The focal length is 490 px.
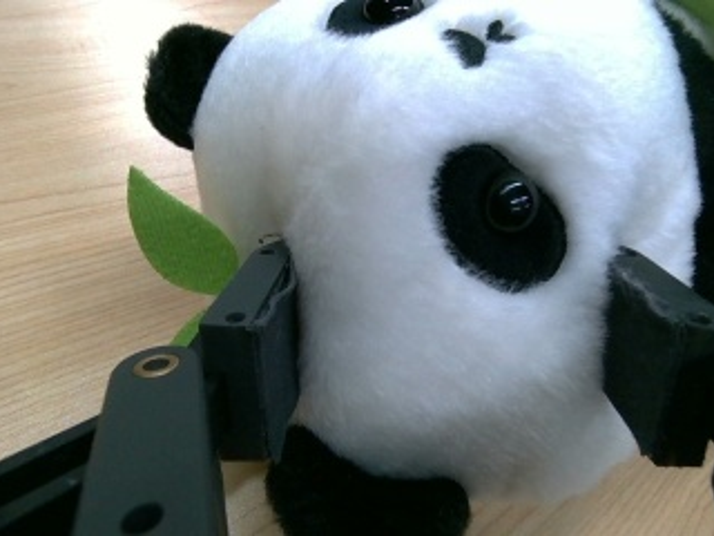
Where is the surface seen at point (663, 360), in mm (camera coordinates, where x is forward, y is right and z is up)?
(62, 42, -13)

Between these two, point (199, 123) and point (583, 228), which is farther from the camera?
point (199, 123)

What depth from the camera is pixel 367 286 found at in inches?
3.01

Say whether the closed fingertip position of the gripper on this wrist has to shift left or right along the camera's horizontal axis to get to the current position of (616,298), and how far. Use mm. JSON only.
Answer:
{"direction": "right", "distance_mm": 23}

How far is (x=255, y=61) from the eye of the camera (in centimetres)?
9.3

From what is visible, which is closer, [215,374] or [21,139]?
[215,374]

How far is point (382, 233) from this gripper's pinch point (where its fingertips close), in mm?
40

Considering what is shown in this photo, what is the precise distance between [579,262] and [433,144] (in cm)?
3.0

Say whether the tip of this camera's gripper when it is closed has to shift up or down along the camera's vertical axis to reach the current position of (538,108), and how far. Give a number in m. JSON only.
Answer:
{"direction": "up", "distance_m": 0.026}

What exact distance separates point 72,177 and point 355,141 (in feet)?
0.477

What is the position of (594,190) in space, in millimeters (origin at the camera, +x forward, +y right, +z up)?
(72, 37, 12)

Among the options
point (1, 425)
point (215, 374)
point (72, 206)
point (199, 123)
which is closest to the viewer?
point (215, 374)

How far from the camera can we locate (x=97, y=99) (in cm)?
20.4

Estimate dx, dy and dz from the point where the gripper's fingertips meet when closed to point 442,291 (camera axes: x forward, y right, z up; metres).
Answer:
(-0.037, -0.005, -0.002)

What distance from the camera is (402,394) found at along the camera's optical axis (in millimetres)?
77

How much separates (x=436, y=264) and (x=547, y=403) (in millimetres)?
30

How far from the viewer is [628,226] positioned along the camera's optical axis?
0.075 m

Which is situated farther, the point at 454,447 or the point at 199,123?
the point at 199,123

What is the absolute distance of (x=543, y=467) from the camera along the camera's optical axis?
0.082 m

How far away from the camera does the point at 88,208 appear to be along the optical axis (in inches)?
6.74

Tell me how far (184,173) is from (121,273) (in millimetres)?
49

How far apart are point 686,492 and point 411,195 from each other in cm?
14.8

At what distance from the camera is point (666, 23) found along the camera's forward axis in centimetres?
7.8

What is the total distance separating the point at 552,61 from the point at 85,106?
7.55 inches

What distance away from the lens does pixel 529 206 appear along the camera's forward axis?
7.2 centimetres

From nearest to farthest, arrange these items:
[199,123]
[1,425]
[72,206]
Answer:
[199,123] → [1,425] → [72,206]

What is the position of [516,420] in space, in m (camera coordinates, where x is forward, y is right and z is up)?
(0.077, 0.026, -0.025)
